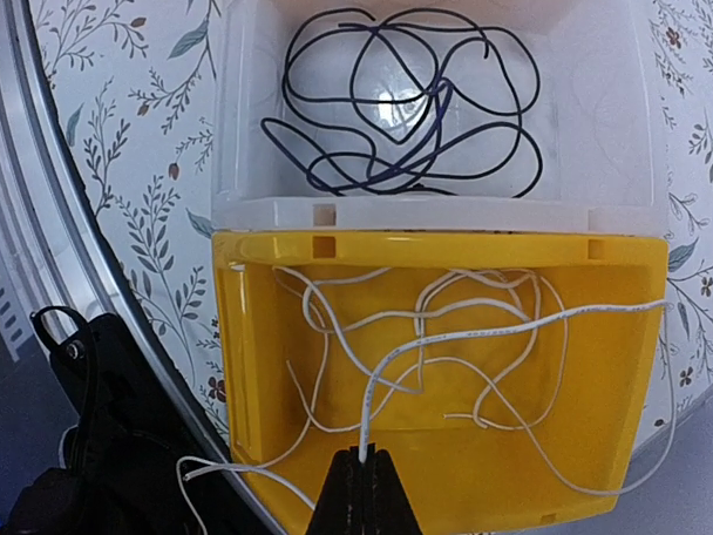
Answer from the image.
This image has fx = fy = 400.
Which sits closer to the camera, the point at (59, 451) or the point at (164, 43), in this frame? Use a full sentence.
The point at (59, 451) and the point at (164, 43) differ in depth, and the closer of them is the point at (164, 43).
How far apart, point to point, are the point at (578, 411) and the point at (55, 58) (centimeters)? Use a full sentence.
The actual distance between the point at (578, 411) and the point at (55, 58) is close to 37.3 cm.
i need the depth for the point at (578, 411)
(in centimeters) Use a full sentence.
The camera is separated from the point at (578, 411) by 16.0 cm.
Checking: how far is the point at (160, 401) from my camera right now (centimeters)? Use a full sentence.
From the lens, the point at (160, 401) is about 20.7 cm away.
Let me know the depth of the point at (55, 58). (in centimeters) Use a full sentence.
The range from the camera to the point at (55, 58) is 19.1 cm.
Depth of the point at (162, 151) from the viewer (centimeters)? Use a full sentence.
In camera coordinates, the point at (162, 151) has a depth of 19.6 cm.
